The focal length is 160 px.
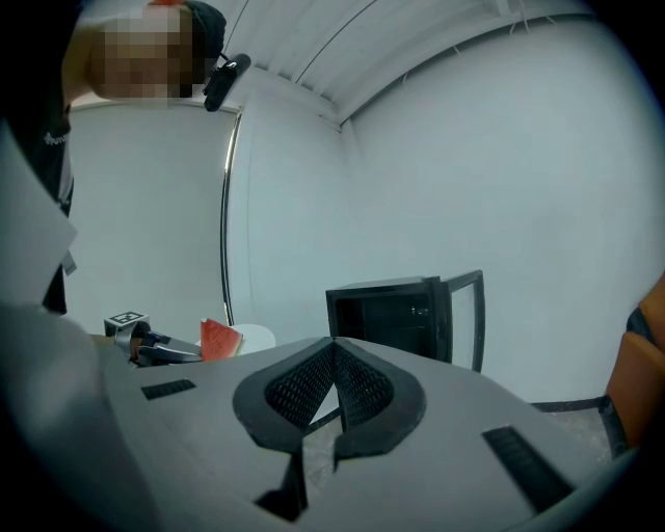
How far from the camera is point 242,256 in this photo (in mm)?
745

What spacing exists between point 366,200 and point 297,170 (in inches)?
24.39

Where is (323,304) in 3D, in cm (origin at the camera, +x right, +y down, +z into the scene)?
(-7.0, 28.2, 102.7)

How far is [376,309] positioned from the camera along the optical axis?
628 mm

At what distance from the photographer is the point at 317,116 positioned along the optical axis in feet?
4.21

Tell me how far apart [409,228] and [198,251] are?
4.641 feet

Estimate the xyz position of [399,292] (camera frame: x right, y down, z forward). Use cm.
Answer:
(20.7, 9.4, 47.1)

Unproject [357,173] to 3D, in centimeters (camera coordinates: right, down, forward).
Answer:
(22.3, -84.4, 134.7)

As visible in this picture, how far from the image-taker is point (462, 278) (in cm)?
43.0

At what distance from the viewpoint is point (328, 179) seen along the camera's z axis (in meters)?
1.23

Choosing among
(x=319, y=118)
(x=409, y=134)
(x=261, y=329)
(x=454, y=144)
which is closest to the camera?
(x=261, y=329)

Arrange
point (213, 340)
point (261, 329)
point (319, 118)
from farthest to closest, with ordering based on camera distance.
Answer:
point (319, 118) > point (261, 329) > point (213, 340)

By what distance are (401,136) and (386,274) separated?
1173mm

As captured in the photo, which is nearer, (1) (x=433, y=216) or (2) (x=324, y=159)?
(1) (x=433, y=216)

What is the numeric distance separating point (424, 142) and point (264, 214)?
127.2 centimetres

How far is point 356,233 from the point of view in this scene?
4.474 feet

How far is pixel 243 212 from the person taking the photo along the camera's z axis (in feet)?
2.54

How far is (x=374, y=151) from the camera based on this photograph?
1220 mm

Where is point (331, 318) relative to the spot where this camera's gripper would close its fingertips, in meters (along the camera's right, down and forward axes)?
(-0.001, 0.153, 0.454)

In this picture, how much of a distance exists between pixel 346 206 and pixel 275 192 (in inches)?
24.49

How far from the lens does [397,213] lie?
44.41 inches

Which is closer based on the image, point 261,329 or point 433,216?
point 261,329

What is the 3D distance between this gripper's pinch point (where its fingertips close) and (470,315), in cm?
70.3

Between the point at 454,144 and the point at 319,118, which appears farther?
the point at 319,118

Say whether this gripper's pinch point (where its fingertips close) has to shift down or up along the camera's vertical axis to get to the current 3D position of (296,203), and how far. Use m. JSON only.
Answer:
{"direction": "up", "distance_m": 0.457}

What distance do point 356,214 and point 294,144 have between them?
787 mm

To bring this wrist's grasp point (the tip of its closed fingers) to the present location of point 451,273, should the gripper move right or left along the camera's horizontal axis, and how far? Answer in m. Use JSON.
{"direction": "right", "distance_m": 0.777}
